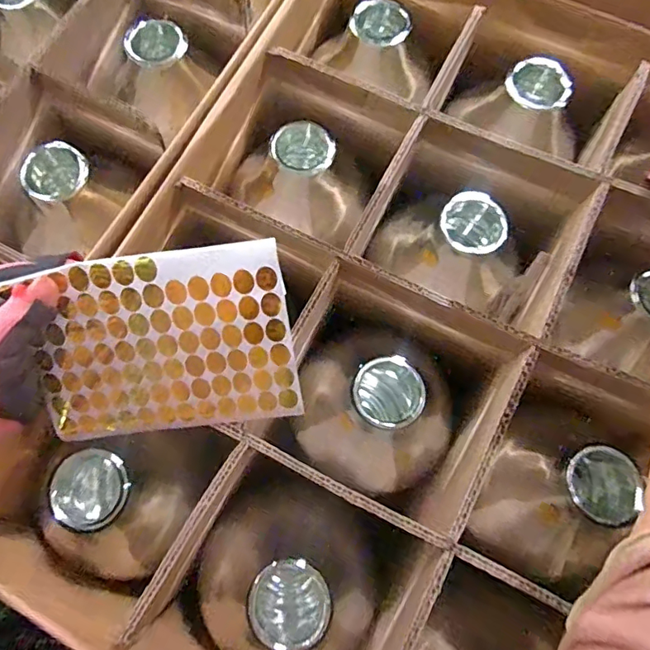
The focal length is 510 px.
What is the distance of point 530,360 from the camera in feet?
1.157

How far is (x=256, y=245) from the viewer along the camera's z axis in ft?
0.916

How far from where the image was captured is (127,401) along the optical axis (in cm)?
31.2

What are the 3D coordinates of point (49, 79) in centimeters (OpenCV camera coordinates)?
(-24.0, -21.3, 42.5)

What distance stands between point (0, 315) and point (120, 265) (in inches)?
2.72

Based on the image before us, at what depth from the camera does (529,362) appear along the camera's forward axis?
353 millimetres

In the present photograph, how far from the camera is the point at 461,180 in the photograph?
1.452ft

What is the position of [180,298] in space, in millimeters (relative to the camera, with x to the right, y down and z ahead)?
(-83, -15, 286)

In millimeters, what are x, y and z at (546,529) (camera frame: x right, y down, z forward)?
(150, 139, 361)

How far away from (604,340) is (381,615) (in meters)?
0.270

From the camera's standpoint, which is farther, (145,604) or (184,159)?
(184,159)

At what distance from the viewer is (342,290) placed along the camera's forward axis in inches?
16.70

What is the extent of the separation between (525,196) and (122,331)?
33.6 centimetres

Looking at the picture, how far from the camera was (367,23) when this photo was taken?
1.488 ft

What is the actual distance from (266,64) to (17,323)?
299 millimetres

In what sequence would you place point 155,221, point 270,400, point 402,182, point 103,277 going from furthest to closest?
point 402,182 > point 155,221 > point 270,400 > point 103,277

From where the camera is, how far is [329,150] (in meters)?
0.402

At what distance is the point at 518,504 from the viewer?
14.99 inches

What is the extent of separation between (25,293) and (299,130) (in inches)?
9.45

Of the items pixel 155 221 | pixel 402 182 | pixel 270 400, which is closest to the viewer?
pixel 270 400

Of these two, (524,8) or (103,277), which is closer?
(103,277)

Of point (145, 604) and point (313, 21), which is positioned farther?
point (313, 21)

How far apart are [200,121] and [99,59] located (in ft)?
0.526
